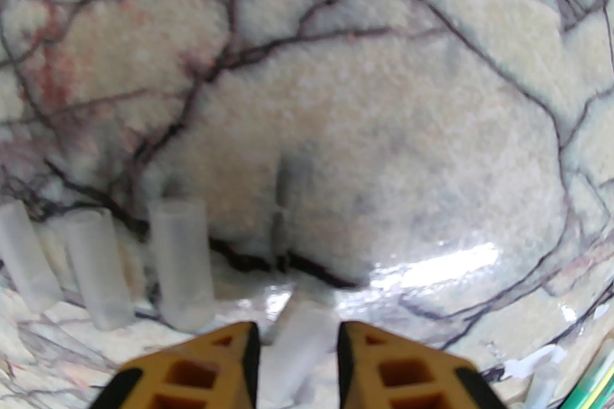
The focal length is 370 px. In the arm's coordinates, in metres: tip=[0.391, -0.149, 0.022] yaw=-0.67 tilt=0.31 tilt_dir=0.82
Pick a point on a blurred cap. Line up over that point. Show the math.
Blurred cap: pixel (302, 356)
Going straight down, the gripper lands at: (278, 297)
Gap right in the image ~ 0.007 m
Gap up in the image ~ -0.025 m
Image right, in the arm's axes = (cos(yaw), sin(yaw)) = (cos(-0.67), sin(-0.67)) = (0.784, -0.621)
Image up, in the arm's axes = (-sin(yaw), cos(yaw)) = (0.621, 0.784)
Move = gap right * image right + gap up * image up = 0.007 * (0.784, -0.621) + (-0.025) * (0.621, 0.784) = (-0.010, -0.024) m
Target = tip + move = (0.391, -0.149) + (-0.010, -0.024) = (0.381, -0.173) m
Distance to move = sqrt((-0.010)**2 + (-0.024)**2) = 0.026 m
Lined up before moving (within 0.02 m)? 0.026 >= 0.02, so no
